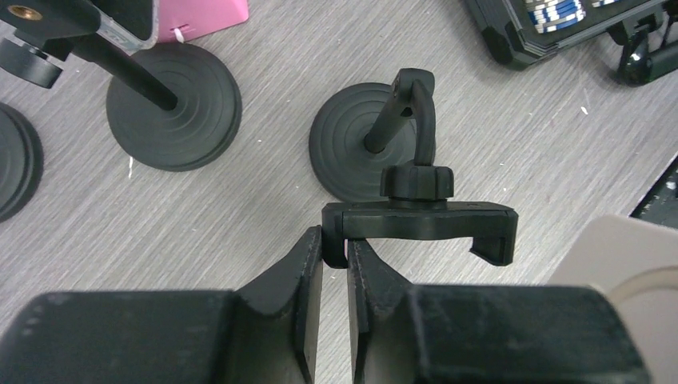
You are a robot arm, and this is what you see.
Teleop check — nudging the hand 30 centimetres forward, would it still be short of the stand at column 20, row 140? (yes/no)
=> No
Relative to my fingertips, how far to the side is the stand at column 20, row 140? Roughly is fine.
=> Probably 26 centimetres to the left.
